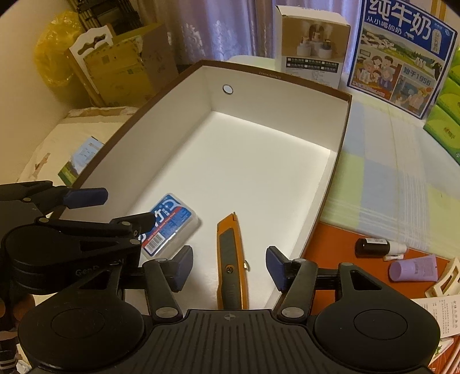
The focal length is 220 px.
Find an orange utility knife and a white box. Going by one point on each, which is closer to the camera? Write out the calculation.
Orange utility knife: at (232, 290), depth ≈ 22.5 cm
White box: at (310, 39), depth ≈ 29.8 cm
Comparison: 22.5 < 29.8
Answer: orange utility knife
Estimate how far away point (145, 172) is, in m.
0.313
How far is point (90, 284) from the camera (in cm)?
6.7
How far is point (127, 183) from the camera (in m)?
0.285
